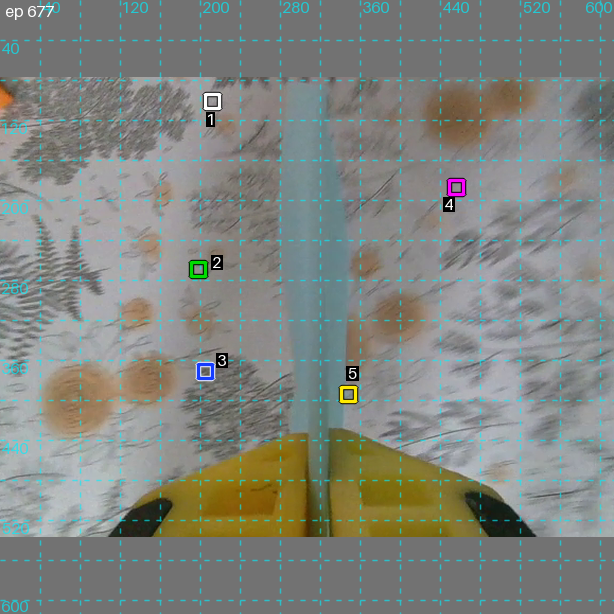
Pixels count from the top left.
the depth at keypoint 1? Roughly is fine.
Approximately 0.28 metres
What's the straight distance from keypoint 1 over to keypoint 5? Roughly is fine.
Approximately 0.21 metres
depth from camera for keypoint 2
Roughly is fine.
Approximately 0.25 metres
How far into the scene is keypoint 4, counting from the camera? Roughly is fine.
Approximately 0.26 metres
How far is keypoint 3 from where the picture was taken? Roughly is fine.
Approximately 0.24 metres
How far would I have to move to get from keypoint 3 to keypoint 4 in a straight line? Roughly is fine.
Approximately 0.19 metres
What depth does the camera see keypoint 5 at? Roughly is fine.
Approximately 0.23 metres
